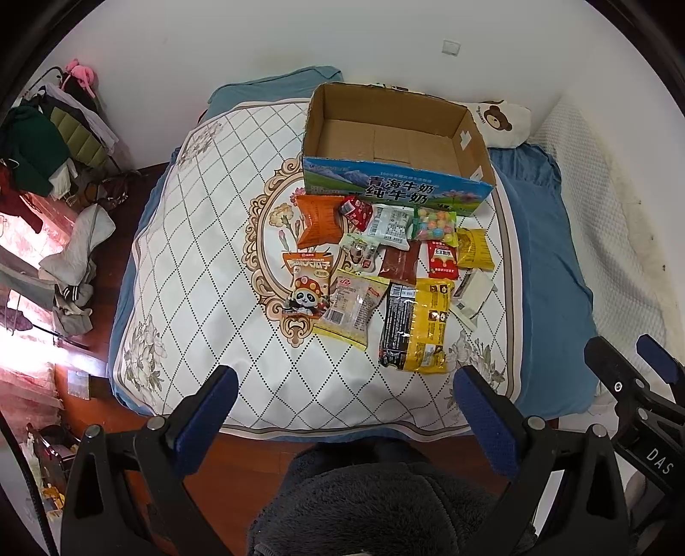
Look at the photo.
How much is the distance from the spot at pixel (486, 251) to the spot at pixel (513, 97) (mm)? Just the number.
1251

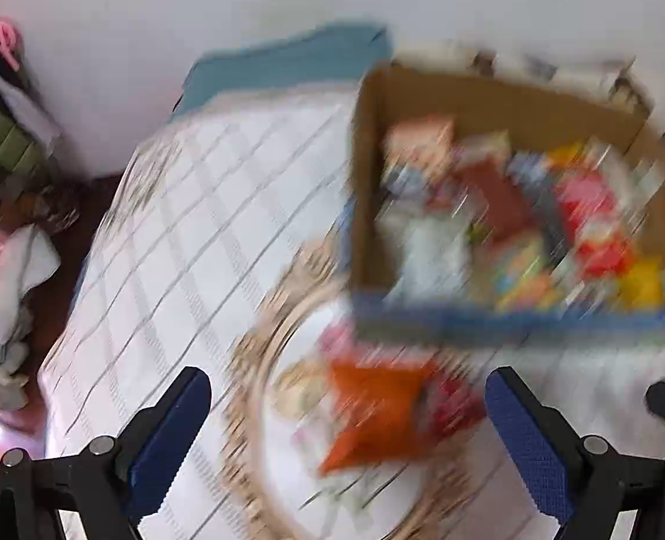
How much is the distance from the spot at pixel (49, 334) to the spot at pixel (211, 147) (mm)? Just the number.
1525

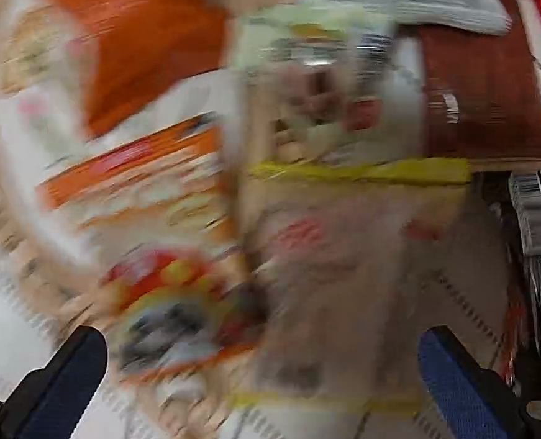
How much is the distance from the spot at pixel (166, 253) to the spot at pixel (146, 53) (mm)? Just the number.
85

